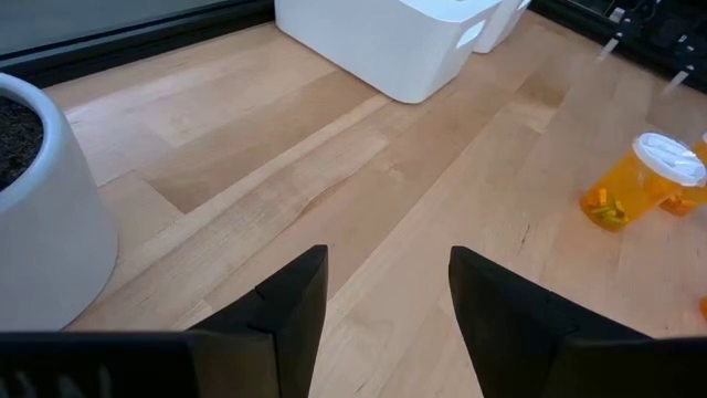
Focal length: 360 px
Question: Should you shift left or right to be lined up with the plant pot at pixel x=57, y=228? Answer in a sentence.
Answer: To bring the tool in line with the plant pot, nudge it left.

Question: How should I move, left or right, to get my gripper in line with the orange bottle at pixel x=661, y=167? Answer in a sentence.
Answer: To grasp the orange bottle at pixel x=661, y=167, the jaws have to slide right.

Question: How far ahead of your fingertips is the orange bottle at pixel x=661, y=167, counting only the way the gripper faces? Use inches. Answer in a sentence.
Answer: The axial distance from the jaws to the orange bottle at pixel x=661, y=167 is 5.2 inches.

